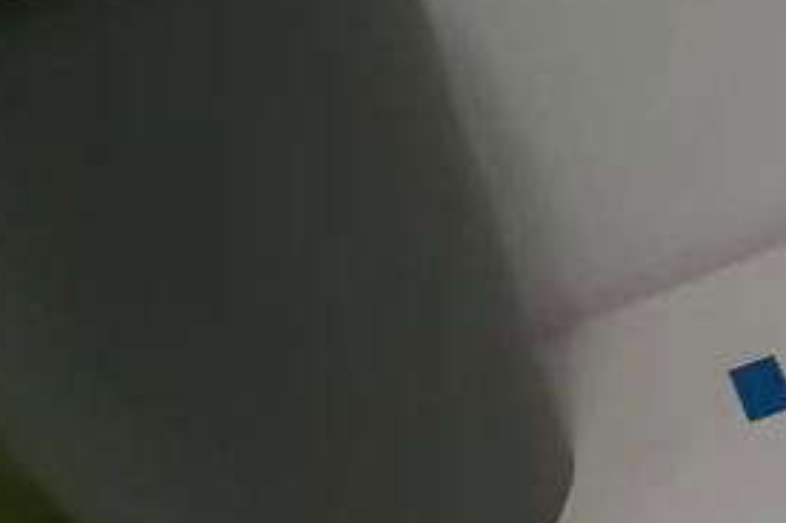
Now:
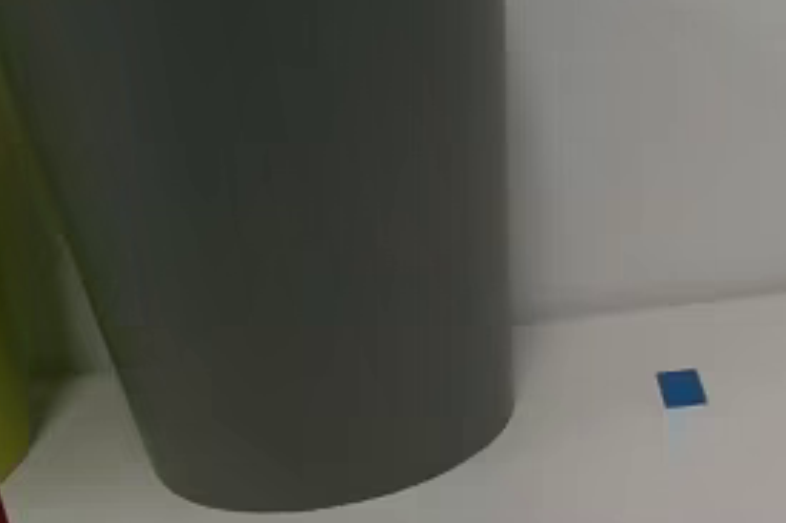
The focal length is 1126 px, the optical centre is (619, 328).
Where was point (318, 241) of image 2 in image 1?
[281, 385]
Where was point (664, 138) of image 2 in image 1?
[668, 79]
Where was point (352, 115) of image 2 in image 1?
[271, 228]
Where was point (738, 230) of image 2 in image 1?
[782, 157]
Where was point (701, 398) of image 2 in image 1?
out of view
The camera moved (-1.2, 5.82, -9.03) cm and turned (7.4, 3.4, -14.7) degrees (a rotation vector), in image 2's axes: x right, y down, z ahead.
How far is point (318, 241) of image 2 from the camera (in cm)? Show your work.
Same point in image 1: (281, 385)
Lens distortion: small
Corrected for the turn = (281, 385) rotated by (-7.4, -3.4, 14.7) degrees = (181, 434)
Shift in y = 434 - 241 = 193 px
Pixels from centre = 434 - 328 = 106 px
Depth = (focal length * move down - pixels from centre * move ahead) / shift = (1126 * 5.82 - 106 * (-9.03)) / 193 = (6553.32 - (-957.18)) / 193 = 7510.5 / 193 = 38.9 cm
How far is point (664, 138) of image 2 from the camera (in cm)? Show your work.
Same point in image 1: (668, 79)
Lens distortion: small
Corrected for the turn = (668, 79) rotated by (-7.4, -3.4, 14.7) degrees = (643, 239)
Shift in y = 239 - 138 = 101 px
Pixels from centre = 239 - 328 = -89 px
Depth = (focal length * move down - pixels from centre * move ahead) / shift = (1126 * 5.82 - (-89) * (-9.03)) / 101 = (6553.32 - 803.67) / 101 = 5749.65 / 101 = 56.9 cm
